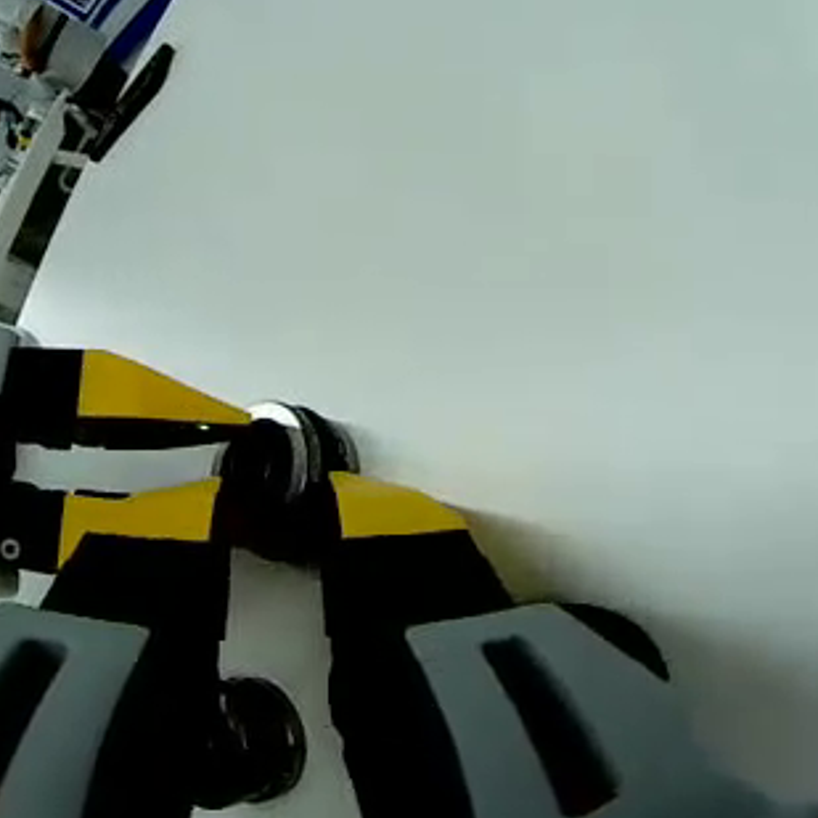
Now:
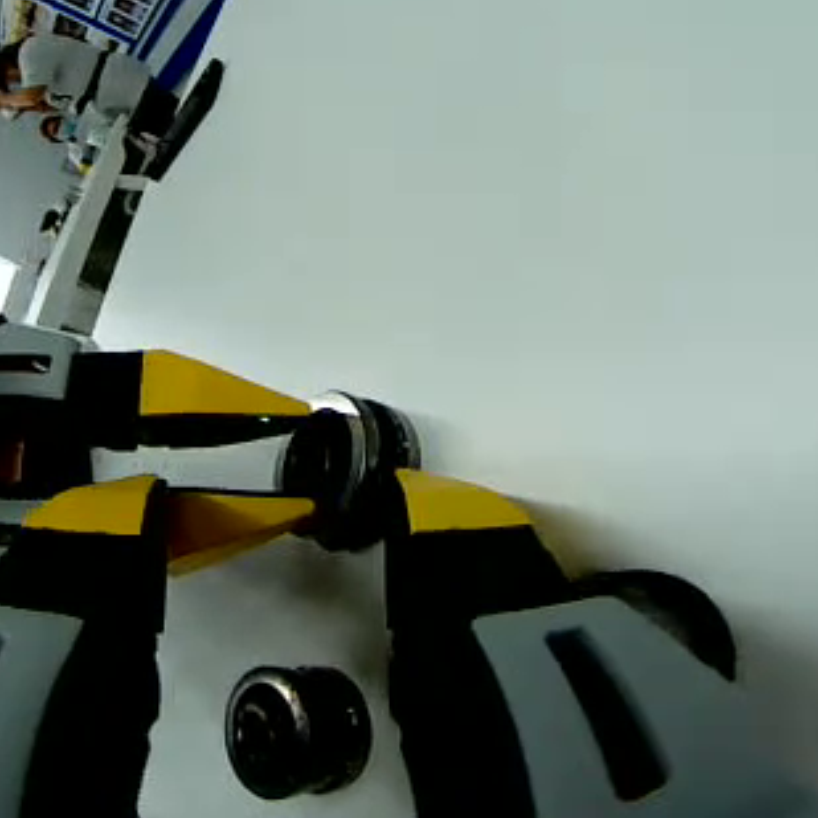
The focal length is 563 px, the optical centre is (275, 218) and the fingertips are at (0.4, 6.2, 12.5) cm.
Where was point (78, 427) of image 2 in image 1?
[12, 423]
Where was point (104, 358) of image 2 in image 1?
[43, 354]
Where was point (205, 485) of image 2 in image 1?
[140, 489]
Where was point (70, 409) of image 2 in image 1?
[5, 404]
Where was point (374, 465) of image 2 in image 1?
[314, 478]
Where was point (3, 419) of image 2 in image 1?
out of view
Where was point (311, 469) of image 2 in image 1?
[248, 478]
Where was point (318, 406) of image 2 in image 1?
[258, 415]
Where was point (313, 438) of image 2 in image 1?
[252, 447]
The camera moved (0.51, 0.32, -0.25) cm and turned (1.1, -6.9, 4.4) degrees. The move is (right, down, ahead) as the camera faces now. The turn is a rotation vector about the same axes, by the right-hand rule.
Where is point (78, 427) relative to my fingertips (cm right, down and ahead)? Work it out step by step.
Same point in image 1: (12, 423)
Lens distortion: too large to triangulate
Depth: about 14.8 cm
Right of the camera: about -5.7 cm
Down from the camera: about 6.1 cm
From the fingertips = (right, down, depth) - fingertips = (-5.7, 6.1, 14.8) - (0.4, 6.2, 12.5) = (-6.1, -0.1, 2.3) cm
Between the fingers? no
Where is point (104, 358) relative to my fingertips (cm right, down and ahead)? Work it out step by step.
Same point in image 1: (43, 354)
Lens distortion: too large to triangulate
Depth: about 15.5 cm
Right of the camera: about -5.0 cm
Down from the camera: about 4.1 cm
From the fingertips = (right, down, depth) - fingertips = (-5.0, 4.1, 15.5) - (0.4, 6.2, 12.5) = (-5.4, -2.1, 3.0) cm
Between the fingers? no
